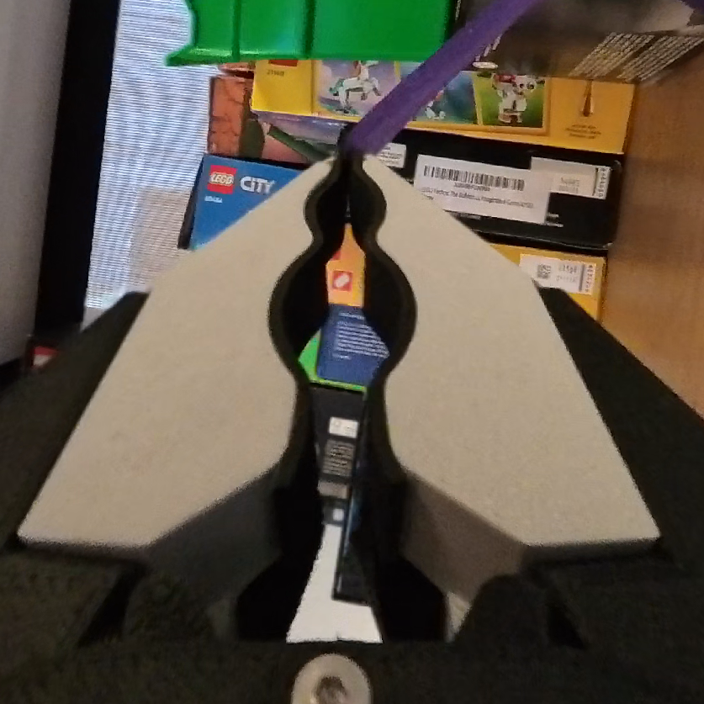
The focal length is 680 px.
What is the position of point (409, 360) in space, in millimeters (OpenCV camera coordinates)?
(7, 0, 86)

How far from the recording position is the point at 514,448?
76 mm

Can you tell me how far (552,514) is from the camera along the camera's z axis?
0.071 metres

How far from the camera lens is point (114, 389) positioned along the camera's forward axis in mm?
83

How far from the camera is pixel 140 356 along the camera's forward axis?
87 mm

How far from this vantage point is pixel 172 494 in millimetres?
73

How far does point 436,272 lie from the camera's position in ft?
0.324

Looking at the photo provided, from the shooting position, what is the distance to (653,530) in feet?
0.229

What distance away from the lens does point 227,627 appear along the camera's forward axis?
0.091 meters

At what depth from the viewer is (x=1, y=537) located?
2.75 inches
